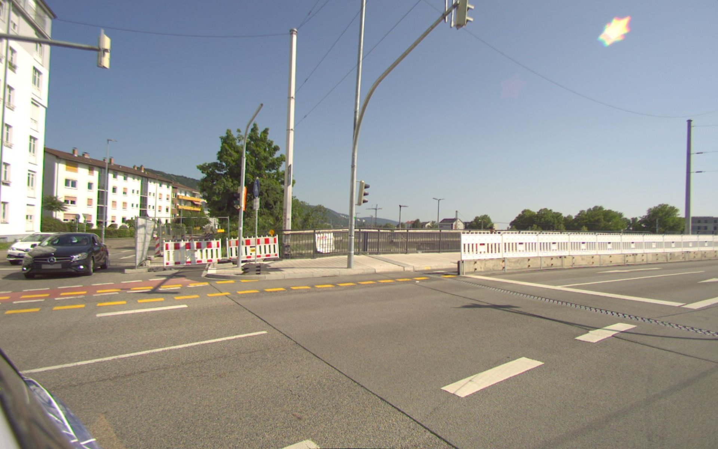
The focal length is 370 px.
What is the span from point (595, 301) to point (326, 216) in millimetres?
20176

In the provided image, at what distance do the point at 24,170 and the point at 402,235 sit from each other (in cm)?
3129

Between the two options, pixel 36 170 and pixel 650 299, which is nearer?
pixel 650 299

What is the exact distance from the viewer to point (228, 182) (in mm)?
30856

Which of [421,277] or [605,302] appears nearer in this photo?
[605,302]

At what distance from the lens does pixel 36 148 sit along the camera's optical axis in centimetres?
3250

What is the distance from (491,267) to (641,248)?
11317mm

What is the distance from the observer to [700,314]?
274 inches

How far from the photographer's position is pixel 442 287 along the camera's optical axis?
10.4 metres

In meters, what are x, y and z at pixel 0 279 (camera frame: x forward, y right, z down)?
(12.05, -11.40, 1.77)

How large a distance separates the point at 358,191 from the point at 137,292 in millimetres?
7699

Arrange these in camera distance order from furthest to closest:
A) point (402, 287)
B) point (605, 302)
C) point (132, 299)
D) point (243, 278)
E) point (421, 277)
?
point (421, 277), point (243, 278), point (402, 287), point (132, 299), point (605, 302)

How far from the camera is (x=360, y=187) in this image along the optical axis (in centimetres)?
1380

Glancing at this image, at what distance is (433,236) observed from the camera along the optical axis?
21780 millimetres

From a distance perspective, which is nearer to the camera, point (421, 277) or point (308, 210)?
point (421, 277)

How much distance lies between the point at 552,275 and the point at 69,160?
256 ft

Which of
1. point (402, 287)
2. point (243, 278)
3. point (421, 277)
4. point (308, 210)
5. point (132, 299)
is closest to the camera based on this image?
point (132, 299)

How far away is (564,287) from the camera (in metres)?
10.5

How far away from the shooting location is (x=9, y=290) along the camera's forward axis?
9.78 meters

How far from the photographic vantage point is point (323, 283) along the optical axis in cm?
1121

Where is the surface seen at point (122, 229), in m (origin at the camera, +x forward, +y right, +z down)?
(76.51, -47.31, 1.24)

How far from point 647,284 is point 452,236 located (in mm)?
10495

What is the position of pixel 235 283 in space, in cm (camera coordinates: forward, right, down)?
(1106, -348, 173)
